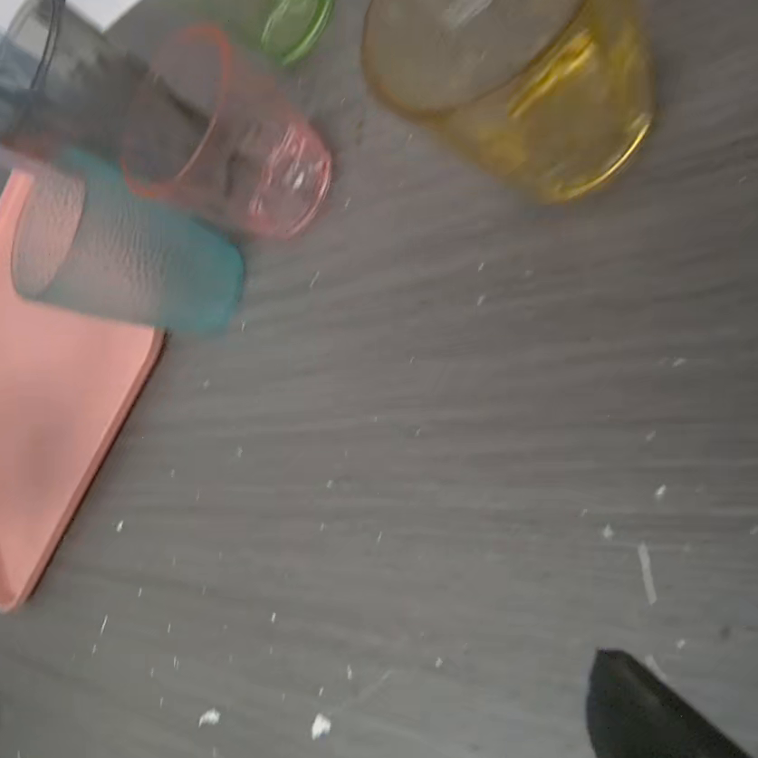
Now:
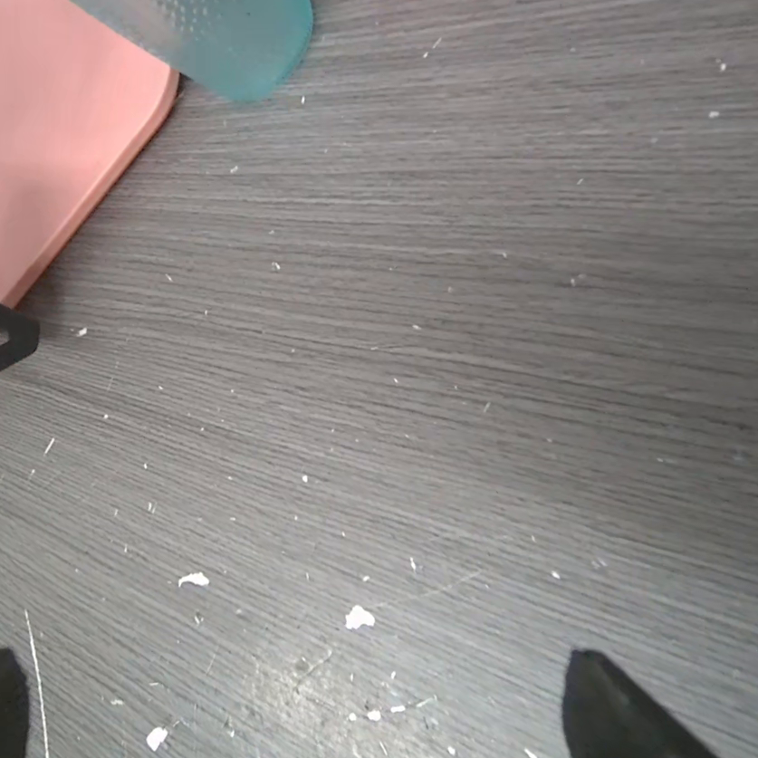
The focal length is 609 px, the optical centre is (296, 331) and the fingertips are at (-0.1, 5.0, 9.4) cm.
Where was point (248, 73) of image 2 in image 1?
[204, 317]
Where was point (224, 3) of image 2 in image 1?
[175, 283]
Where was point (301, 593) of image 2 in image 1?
[280, 714]
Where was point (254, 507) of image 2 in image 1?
[242, 648]
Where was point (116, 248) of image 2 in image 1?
[138, 456]
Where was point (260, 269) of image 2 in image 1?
[229, 456]
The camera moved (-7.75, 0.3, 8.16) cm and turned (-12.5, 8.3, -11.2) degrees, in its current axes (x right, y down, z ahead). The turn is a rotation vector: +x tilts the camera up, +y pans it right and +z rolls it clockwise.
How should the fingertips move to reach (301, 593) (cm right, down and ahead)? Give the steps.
Match in image 1: (280, 714)
Lens distortion: small
Without the rotation = (280, 714) rotated by (12.5, -8.3, 11.2) degrees = (141, 538)
Shift in x = 141 − 301 = -160 px
Pixels from centre = 141 − 296 = -155 px
Depth = (focal length × move right − pixels from centre × move ahead) ÷ shift = (609 × (-7.75) − (-155) × 8.16) ÷ (-160) = (-4719.75 − (-1264.8)) ÷ (-160) = -3454.95 ÷ (-160) = 21.6 cm
Right of the camera ≈ 0.2 cm
Down from the camera ≈ 8.7 cm
From the fingertips = (right, down, depth) − fingertips = (0.2, 8.7, 21.6) − (-0.1, 5.0, 9.4) = (0.3, 3.7, 12.2) cm
Between the fingers? no
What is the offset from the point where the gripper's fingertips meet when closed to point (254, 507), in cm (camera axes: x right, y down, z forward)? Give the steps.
Match in image 1: (242, 648)
Lens distortion: small
Without the rotation = (242, 648) rotated by (12.5, -8.3, 11.2) degrees = (114, 478)
Shift in x = 114 − 254 = -140 px
Pixels from centre = 114 − 296 = -182 px
Depth = (focal length × move right − pixels from centre × move ahead) ÷ shift = (609 × (-7.75) − (-182) × 8.16) ÷ (-140) = (-4719.75 − (-1485.12)) ÷ (-140) = -3234.63 ÷ (-140) = 23.1 cm
Right of the camera ≈ -1.6 cm
Down from the camera ≈ 6.3 cm
From the fingertips = (right, down, depth) − fingertips = (-1.6, 6.3, 23.1) − (-0.1, 5.0, 9.4) = (-1.5, 1.3, 13.7) cm
Between the fingers? no
